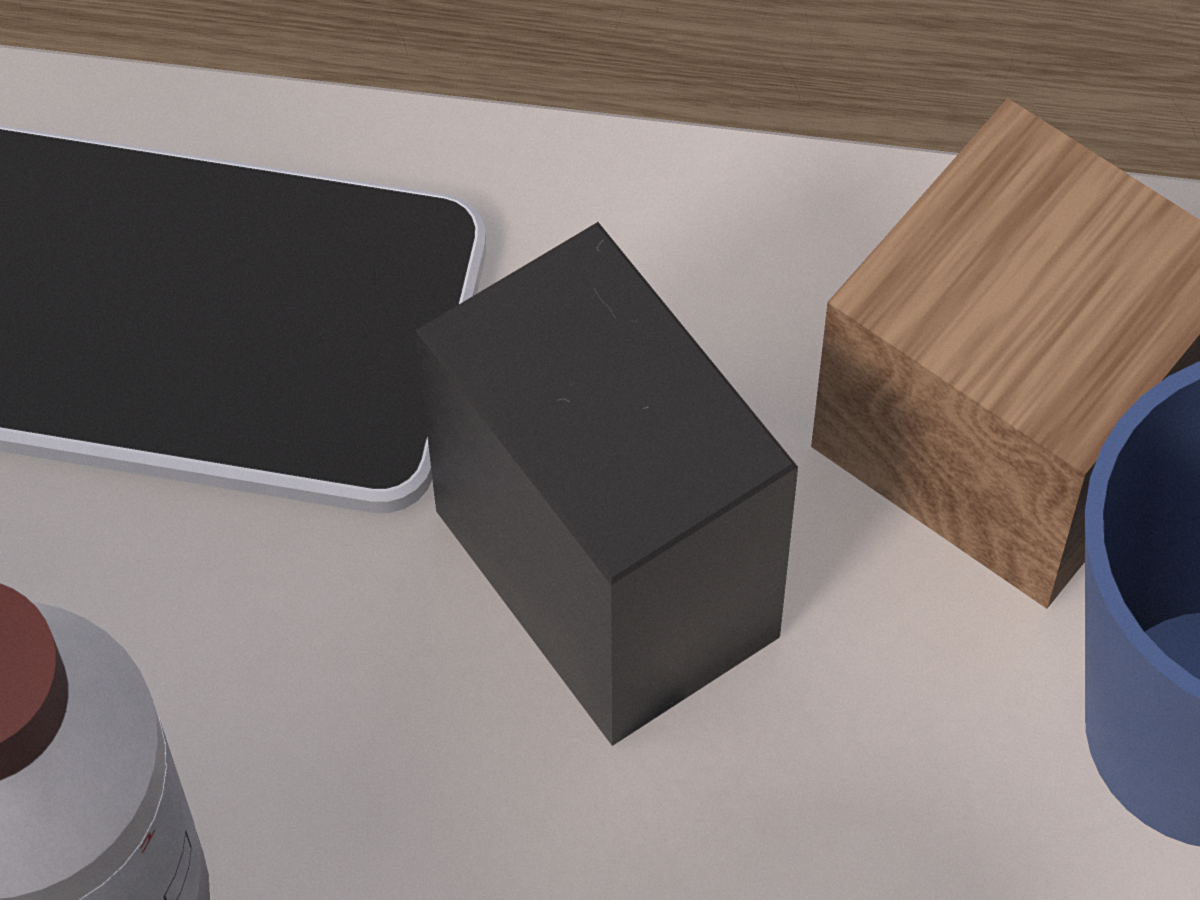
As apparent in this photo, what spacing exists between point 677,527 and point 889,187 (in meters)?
0.144

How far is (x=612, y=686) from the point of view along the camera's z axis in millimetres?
575

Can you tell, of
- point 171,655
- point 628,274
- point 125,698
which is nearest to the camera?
point 125,698

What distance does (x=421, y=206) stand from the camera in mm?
647

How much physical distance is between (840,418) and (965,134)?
85.4 centimetres

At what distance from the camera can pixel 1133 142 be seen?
1444 mm

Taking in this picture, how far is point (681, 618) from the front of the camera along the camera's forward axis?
1.869ft

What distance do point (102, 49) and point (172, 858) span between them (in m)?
0.973

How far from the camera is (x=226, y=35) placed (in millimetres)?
1475

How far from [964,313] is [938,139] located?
879 mm

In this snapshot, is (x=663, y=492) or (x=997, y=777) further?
(x=997, y=777)

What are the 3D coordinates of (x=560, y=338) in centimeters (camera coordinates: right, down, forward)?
(-0.7, -2.0, 55.8)

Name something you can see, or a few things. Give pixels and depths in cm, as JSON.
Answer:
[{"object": "box", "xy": [607, 480], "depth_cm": 54.5}]

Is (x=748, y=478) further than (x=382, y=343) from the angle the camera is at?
No

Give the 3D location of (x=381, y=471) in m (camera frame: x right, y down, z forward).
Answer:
(-0.043, 0.004, 0.619)

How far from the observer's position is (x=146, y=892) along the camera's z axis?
0.540 meters

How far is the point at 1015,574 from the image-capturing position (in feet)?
2.007

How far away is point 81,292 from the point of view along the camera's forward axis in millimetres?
638
